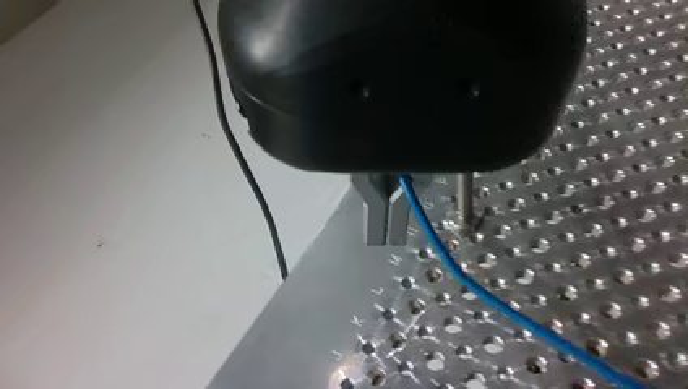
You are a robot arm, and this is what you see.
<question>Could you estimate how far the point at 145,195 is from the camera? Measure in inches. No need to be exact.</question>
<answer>approx. 52 in</answer>
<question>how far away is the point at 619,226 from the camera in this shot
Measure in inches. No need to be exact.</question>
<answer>approx. 10 in</answer>
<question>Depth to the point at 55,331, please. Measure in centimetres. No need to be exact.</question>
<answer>approx. 111 cm</answer>
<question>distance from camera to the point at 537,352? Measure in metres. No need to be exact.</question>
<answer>approx. 0.22 m</answer>
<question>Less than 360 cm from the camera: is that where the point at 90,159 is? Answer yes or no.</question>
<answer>yes</answer>
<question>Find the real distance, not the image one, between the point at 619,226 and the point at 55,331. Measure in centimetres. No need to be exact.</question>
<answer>approx. 120 cm</answer>
